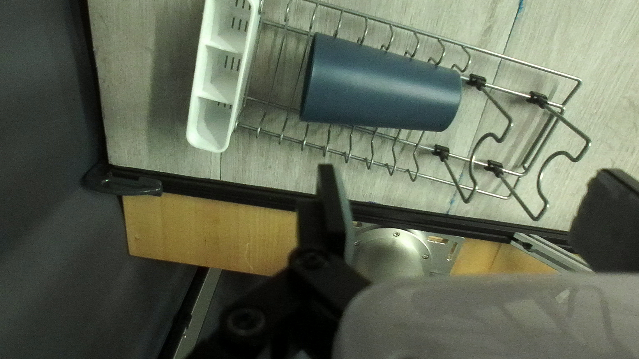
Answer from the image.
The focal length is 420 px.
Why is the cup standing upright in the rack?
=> It isn't upright; it's lying on its side.
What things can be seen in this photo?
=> A blue cup lying in a metal wire dish rack, a white plastic caddy, a wood-look surface, a round metal piece and parts of a black gripper.
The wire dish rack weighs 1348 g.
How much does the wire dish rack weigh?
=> The wire dish rack weighs 1348 g.
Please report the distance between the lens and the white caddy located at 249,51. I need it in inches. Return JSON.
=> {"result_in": 16.0}
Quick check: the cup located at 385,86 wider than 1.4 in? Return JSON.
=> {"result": true}
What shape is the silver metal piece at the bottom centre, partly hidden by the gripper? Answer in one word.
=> Round
